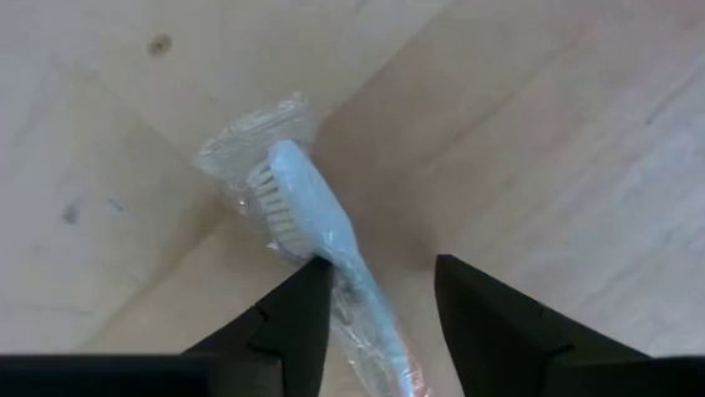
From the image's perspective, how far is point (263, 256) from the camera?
0.104 metres

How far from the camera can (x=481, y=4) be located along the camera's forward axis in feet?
0.303

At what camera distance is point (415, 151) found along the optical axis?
0.101 meters

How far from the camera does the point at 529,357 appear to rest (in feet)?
0.201

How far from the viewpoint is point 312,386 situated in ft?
0.269

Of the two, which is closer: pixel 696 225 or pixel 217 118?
pixel 217 118

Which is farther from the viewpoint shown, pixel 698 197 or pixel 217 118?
pixel 698 197

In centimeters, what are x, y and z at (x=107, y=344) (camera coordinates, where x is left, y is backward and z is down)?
(6.5, -10.5, 3.9)

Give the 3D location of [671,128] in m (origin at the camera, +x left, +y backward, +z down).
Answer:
(-0.085, -0.108, -0.019)

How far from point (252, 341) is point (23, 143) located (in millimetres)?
73

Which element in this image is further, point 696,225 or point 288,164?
point 696,225

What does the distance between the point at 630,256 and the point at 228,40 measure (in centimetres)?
12.4

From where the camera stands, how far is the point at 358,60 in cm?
9.2

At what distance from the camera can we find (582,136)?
0.346 ft

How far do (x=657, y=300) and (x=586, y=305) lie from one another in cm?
2.4

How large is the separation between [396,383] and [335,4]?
102 millimetres

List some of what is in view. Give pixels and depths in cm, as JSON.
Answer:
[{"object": "wrapped orange-handled toothbrush", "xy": [313, 213], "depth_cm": 9.8}]

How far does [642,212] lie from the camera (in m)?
0.115
